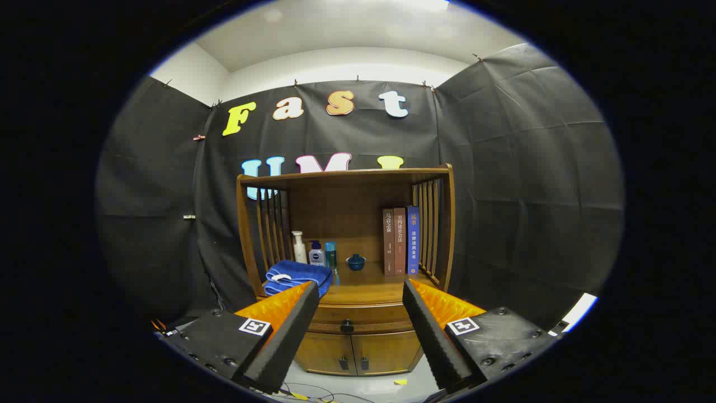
The spot at pixel column 331, row 248 vs the wooden countertop, which is nearer the lens? Format: JSON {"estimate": "wooden countertop"}
I'd like the distance from the camera to the folded blue towel. Report lengths in meters. Format: JSON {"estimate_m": 0.48}
Estimate the distance from the camera to the spot at pixel column 338, row 146. Report lengths in meters. Format: JSON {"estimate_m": 1.11}
Give the pixel coordinates of a white pump bottle. Format: JSON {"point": [298, 247]}
Where in the image can you see a small dark round knob? Format: JSON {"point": [347, 326]}
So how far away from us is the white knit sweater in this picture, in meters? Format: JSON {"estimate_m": null}
